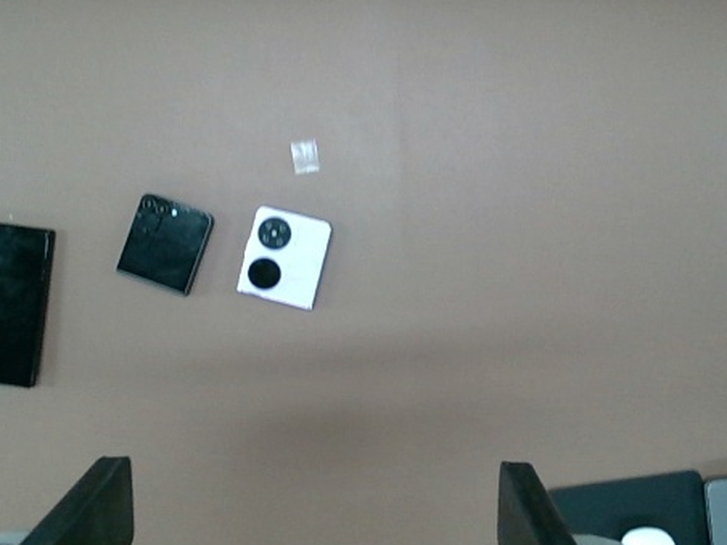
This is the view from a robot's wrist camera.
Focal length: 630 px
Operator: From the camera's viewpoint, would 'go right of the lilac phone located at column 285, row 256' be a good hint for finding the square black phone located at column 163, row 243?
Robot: no
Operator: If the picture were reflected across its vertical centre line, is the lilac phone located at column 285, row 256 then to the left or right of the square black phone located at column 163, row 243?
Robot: left
